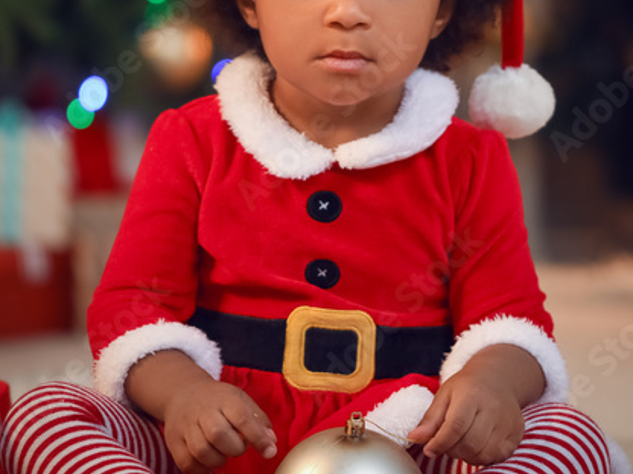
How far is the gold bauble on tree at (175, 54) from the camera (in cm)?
298.2
